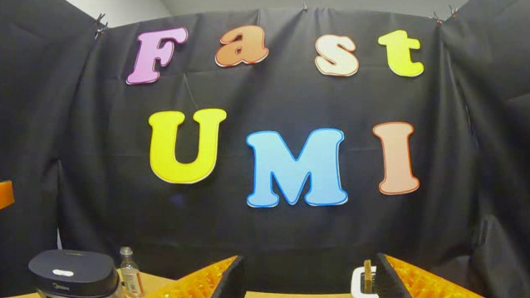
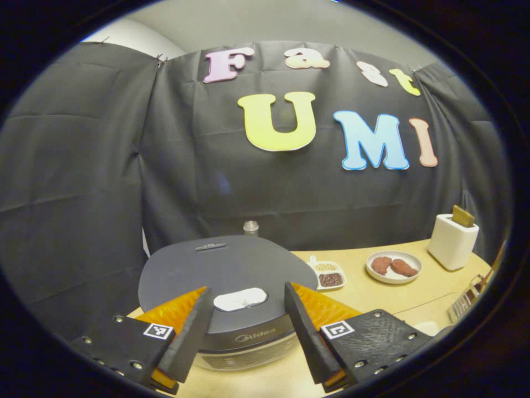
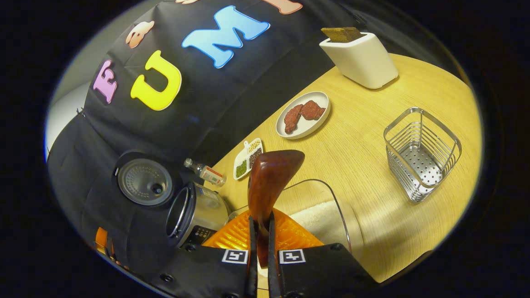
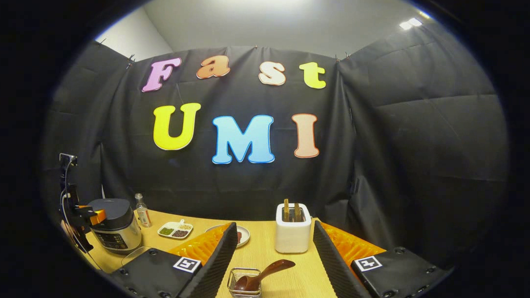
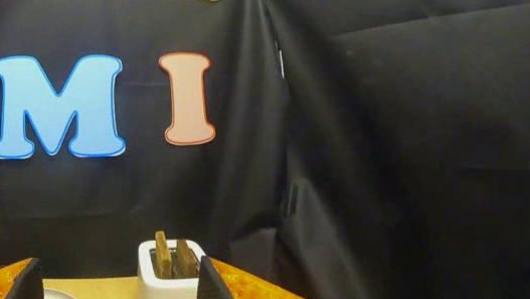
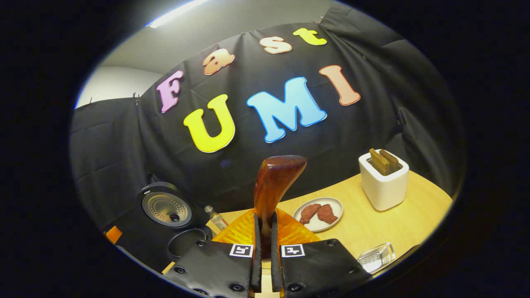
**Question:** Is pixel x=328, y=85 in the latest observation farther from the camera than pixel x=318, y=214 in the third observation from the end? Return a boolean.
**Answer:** False

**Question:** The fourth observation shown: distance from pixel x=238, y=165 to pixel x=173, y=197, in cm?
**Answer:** 49.2 cm

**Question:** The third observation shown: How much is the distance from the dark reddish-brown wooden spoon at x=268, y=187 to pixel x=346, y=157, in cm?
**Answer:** 24.7 cm

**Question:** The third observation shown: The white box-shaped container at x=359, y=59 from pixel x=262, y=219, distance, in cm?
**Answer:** 37.3 cm

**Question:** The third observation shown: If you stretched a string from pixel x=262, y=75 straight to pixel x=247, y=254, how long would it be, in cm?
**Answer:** 71.4 cm

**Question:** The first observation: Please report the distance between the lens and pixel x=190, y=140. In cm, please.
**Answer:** 102.6 cm

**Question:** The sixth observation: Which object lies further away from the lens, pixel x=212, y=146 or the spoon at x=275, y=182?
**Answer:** Pixel x=212, y=146

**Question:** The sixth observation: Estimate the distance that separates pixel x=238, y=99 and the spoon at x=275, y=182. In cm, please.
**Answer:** 71.7 cm

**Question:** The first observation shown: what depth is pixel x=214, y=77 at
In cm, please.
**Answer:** 108.9 cm

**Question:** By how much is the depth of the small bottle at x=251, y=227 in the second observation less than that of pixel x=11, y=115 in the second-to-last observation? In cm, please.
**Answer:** 15.0 cm

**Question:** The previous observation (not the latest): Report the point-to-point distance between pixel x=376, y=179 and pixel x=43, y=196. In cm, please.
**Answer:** 87.4 cm

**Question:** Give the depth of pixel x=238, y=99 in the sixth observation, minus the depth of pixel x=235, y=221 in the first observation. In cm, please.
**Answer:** -25.5 cm

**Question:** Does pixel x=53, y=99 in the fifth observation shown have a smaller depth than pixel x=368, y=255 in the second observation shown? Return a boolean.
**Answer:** False

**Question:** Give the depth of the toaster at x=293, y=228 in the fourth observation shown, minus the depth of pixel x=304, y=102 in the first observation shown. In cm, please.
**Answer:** -59.5 cm

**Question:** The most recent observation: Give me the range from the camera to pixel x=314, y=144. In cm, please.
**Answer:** 68.8 cm

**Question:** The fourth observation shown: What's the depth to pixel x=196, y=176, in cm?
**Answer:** 84.5 cm

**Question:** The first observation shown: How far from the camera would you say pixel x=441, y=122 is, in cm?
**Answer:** 91.2 cm

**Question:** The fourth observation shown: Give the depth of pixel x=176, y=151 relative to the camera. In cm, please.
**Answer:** 83.5 cm

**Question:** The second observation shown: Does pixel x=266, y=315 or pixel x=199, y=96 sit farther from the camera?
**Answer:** Pixel x=199, y=96

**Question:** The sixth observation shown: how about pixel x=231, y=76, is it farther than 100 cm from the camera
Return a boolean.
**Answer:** False

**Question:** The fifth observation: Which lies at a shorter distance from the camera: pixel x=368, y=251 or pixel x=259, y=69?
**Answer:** Pixel x=368, y=251

